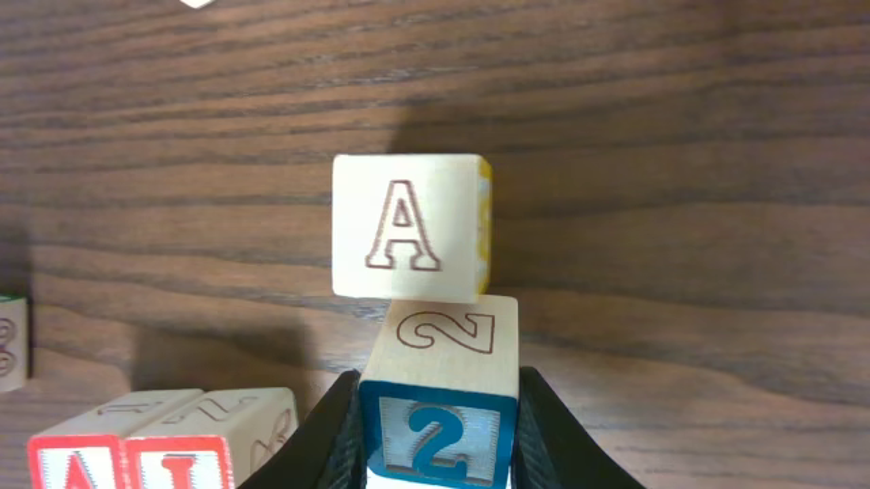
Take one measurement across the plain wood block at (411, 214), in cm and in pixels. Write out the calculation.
Physical span ≈ 2.9 cm
Edge pixels: (411, 299), (412, 155)
Apparent span = √((412 - 411)² + (299 - 155)²) = 144 px
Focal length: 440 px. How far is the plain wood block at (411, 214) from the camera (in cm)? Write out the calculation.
Distance from the camera = focal length · physical span / apparent span = 440 · 2.9 / 144 = 8.9 cm
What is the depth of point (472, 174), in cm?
8.5
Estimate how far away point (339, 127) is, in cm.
12.2
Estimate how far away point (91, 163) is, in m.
0.140
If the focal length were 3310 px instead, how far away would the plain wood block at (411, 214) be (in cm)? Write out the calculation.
Distance from the camera = focal length · physical span / apparent span = 3310 · 2.9 / 144 = 66.7 cm
